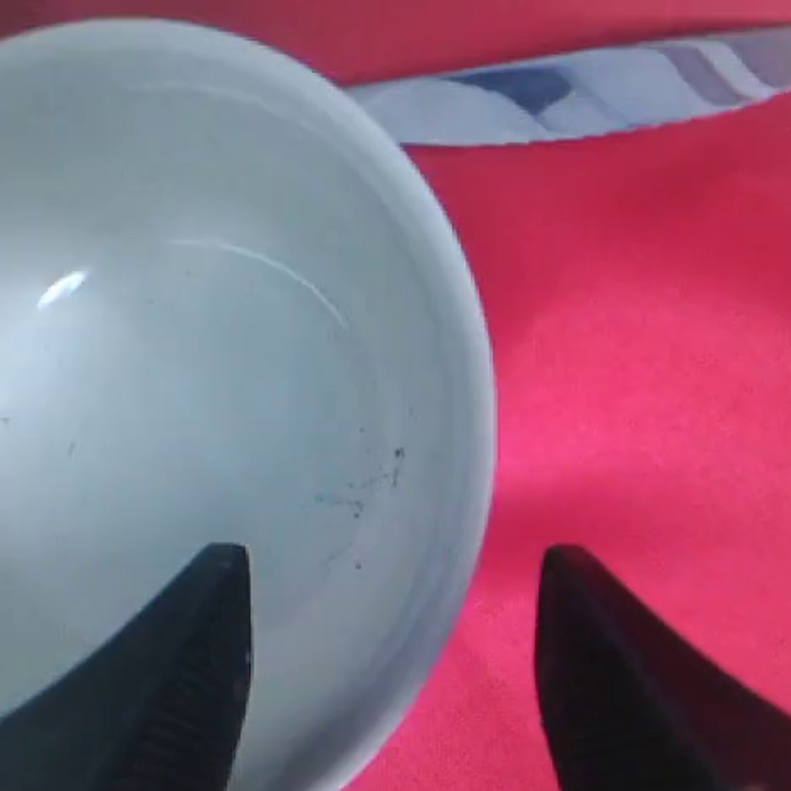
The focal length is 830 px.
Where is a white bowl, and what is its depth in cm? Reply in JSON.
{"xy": [124, 390], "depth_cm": 17.2}
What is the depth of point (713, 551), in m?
0.149
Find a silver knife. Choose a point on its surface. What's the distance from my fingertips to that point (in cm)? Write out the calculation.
Where the fingertips would meet: at (400, 607), depth ≈ 12.0 cm
Silver knife: at (597, 94), depth ≈ 16.4 cm
Ahead = object depth - fingertip depth = 16.4 - 12.0 = 4.4 cm
Right of the fingertips ≈ 3.9 cm
Down from the fingertips ≈ -8.8 cm
Straight-line distance = √(ahead² + right² + down²) = √(4.4² + 3.9² + (-8.8)²) = 10.6 cm
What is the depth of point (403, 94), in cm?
17.2
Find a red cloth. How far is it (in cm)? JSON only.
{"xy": [698, 339], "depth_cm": 15.5}
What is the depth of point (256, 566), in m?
0.161
